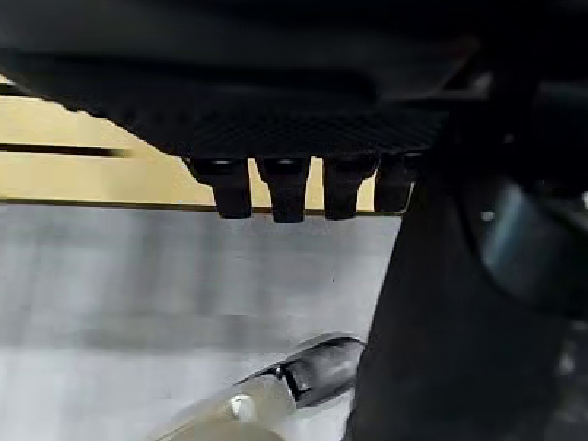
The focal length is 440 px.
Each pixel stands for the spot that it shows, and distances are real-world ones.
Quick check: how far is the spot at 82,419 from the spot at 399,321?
0.624 m
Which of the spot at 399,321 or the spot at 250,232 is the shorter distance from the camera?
the spot at 399,321
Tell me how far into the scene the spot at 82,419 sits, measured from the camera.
0.558 m
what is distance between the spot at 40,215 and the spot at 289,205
0.641 m
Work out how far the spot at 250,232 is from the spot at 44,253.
0.297 m
